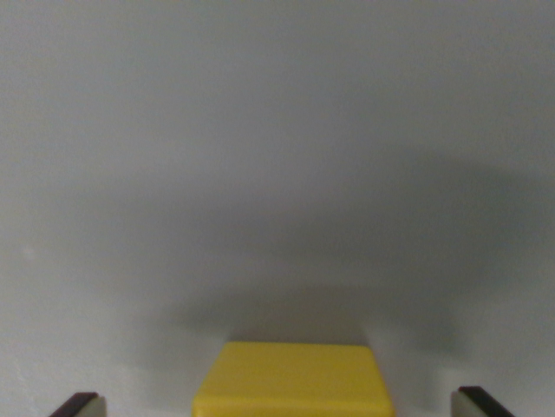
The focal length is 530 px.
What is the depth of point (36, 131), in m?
0.159
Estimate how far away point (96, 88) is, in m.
0.158
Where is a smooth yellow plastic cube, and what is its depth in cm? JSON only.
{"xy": [255, 380], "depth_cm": 13.0}
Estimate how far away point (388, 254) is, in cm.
15.8
